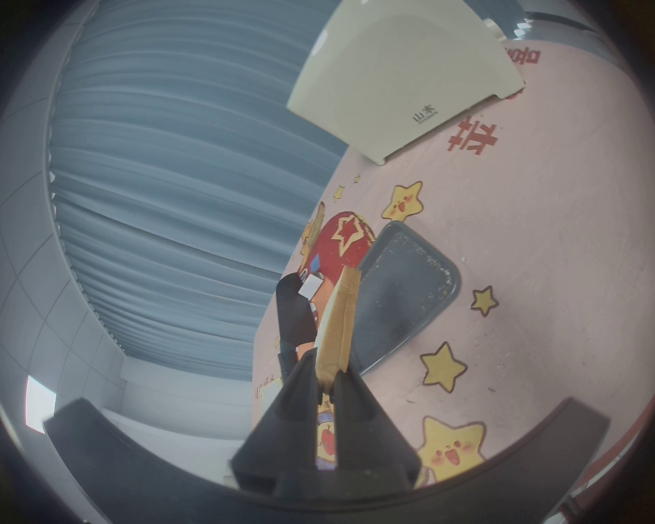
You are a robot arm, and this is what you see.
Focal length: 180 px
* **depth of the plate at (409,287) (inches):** 5.9
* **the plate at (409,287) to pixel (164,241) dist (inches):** 53.0
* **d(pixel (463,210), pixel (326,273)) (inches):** 9.1
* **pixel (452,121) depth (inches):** 5.4
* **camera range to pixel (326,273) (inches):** 12.3
